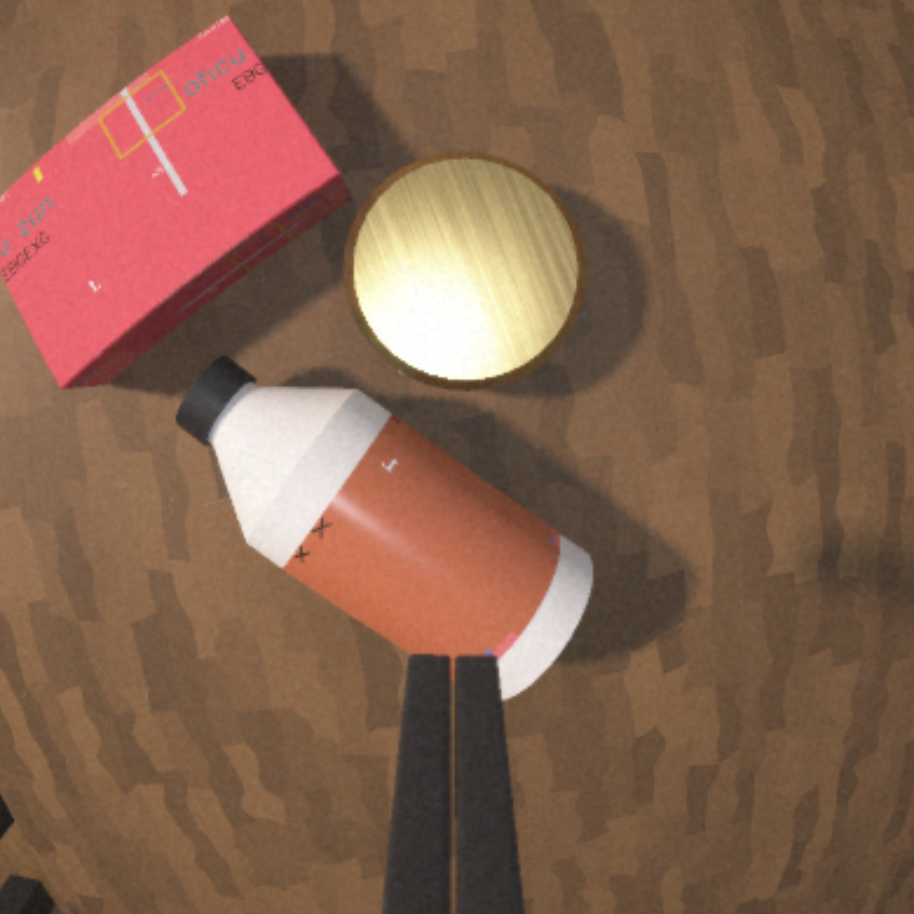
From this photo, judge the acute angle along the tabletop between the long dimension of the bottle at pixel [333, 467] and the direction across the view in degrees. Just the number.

36

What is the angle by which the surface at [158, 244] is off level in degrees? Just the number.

0

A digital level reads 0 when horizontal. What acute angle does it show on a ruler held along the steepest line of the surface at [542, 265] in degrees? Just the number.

0

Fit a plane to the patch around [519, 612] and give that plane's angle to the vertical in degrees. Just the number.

75

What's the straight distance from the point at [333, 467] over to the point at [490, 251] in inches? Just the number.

3.5

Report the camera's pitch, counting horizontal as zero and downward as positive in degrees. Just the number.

80

